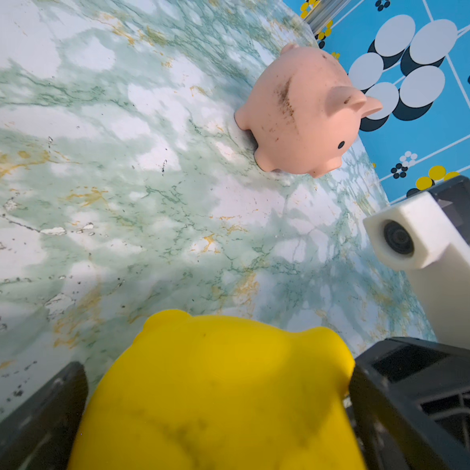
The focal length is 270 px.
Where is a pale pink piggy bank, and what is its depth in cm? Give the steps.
Position in the image: (305, 108)
Edges: (255, 83), (347, 149)
Size in pixels = sqrt((347 - 255)^2 + (149 - 83)^2) = 113 px
Real size: about 10.6 cm
Depth = focal length * real size / size in pixels = 270 * 10.6 / 113 = 25.3 cm
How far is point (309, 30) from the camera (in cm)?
70.0
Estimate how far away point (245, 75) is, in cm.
35.2
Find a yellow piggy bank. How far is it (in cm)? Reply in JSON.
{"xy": [219, 399], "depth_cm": 7.4}
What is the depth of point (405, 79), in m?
0.589
